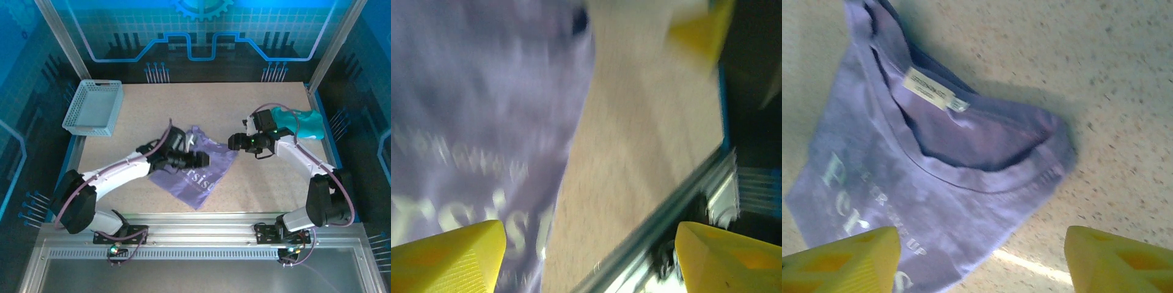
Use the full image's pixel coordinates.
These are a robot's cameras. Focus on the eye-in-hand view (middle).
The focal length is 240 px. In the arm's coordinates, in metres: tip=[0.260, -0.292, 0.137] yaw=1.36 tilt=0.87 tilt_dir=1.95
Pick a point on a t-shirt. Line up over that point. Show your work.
T-shirt: at (470, 110)
Going straight down, the gripper lands at: (475, 185)
Offset right in the picture ≈ -0.003 m
Offset up in the picture ≈ 0.060 m
Picture right, in the arm's axes = (cos(yaw), sin(yaw)) = (cos(1.36), sin(1.36)) = (0.209, 0.978)
Picture up, in the arm's axes = (-sin(yaw), cos(yaw)) = (-0.978, 0.209)
Move = offset right × picture right + offset up × picture up = -0.003 × (0.209, 0.978) + 0.060 × (-0.978, 0.209) = (-0.059, 0.010) m
New position = tip + move = (0.260, -0.292) + (-0.059, 0.010) = (0.201, -0.282) m
Length of the move = √((-0.059)² + 0.010²) = 0.060 m
Lined up already (within 0.02 m)? 0.060 ≥ 0.02, so no
